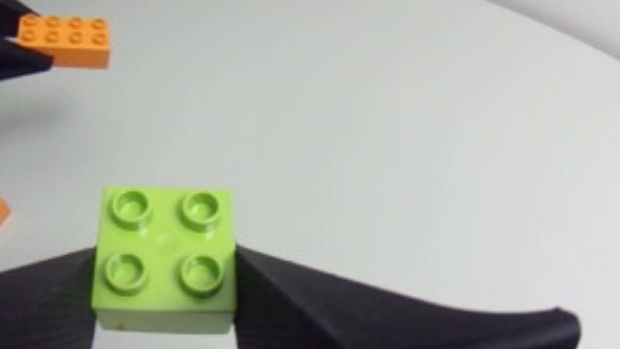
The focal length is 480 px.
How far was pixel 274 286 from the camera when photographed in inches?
3.07

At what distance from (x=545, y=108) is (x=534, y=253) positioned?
0.603 ft

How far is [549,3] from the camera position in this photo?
0.580 metres

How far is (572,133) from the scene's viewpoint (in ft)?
1.485

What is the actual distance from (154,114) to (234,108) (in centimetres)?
7.6

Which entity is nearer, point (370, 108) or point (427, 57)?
point (370, 108)

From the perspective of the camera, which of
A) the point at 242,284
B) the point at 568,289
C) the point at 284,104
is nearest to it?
the point at 242,284

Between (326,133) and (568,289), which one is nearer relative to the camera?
(568,289)

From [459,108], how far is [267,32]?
22.6 cm

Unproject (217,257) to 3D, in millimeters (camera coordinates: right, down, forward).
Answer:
(-19, 18, 101)

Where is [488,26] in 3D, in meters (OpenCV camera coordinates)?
(0.237, -0.177, 0.563)

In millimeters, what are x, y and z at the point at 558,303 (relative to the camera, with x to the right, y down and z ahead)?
(203, 102, 334)

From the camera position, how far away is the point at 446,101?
1.530 ft

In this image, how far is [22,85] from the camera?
0.445 metres

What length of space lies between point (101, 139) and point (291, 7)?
28.6 centimetres

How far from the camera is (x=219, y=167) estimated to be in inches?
15.55

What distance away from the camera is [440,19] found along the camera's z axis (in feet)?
1.848

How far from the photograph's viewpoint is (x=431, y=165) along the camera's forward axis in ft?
1.356

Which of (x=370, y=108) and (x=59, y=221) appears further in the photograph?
(x=370, y=108)

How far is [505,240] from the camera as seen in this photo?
0.369 m

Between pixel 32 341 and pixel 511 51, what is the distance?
581 millimetres

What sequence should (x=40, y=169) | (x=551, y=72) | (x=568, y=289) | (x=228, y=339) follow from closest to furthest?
(x=228, y=339)
(x=568, y=289)
(x=40, y=169)
(x=551, y=72)

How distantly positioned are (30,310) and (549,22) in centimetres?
70.7
